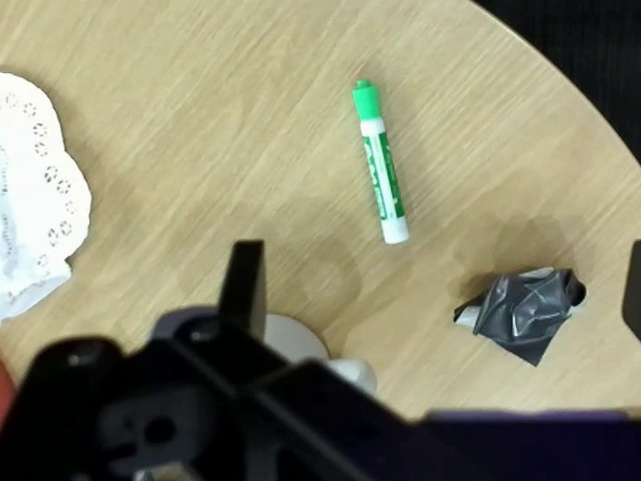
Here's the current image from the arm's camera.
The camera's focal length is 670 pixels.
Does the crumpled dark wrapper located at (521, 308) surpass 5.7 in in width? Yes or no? no
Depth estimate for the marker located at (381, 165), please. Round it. 19 in
